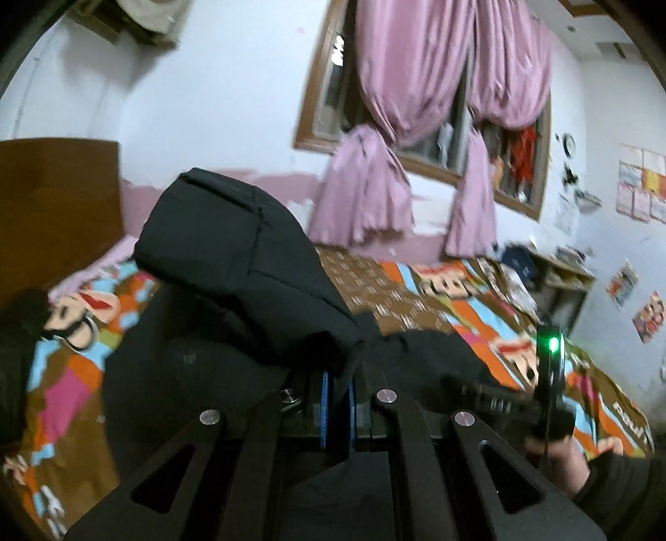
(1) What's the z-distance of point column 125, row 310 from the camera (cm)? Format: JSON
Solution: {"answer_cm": 45.1}
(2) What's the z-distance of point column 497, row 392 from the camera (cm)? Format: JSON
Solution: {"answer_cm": 17.8}
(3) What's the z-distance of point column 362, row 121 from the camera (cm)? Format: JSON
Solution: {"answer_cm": 100.0}
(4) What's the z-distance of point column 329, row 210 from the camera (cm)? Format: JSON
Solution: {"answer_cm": 106.9}
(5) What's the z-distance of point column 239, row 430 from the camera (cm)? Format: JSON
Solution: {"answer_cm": 6.2}
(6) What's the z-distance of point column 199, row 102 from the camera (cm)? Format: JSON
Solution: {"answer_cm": 80.1}
